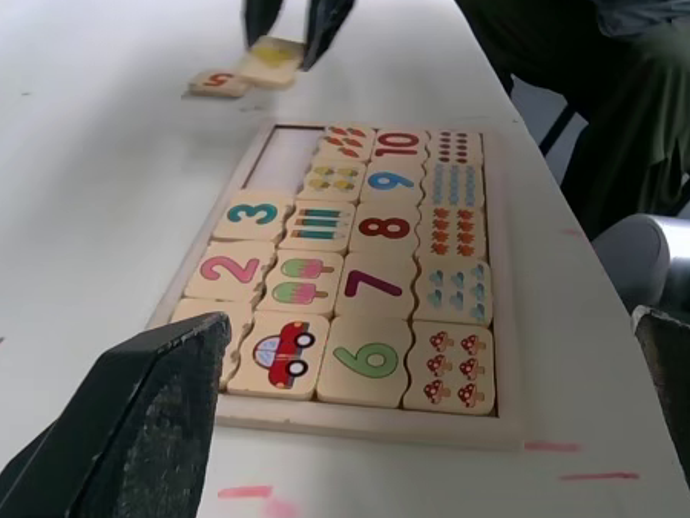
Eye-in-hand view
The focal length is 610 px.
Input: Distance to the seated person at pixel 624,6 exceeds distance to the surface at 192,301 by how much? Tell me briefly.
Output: Around 73.6 centimeters, I think.
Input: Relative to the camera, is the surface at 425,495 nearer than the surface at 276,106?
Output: yes
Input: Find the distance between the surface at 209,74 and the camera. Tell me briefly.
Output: Approximately 39.2 centimeters.
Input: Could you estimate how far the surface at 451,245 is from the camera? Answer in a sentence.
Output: I'd say 24.3 centimeters.
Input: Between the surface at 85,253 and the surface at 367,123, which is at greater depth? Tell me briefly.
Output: Looks like the surface at 367,123.
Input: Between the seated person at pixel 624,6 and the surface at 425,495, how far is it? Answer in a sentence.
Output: It comes to 102.3 centimeters.
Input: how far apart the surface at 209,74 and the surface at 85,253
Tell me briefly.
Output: Close to 18.1 centimeters.
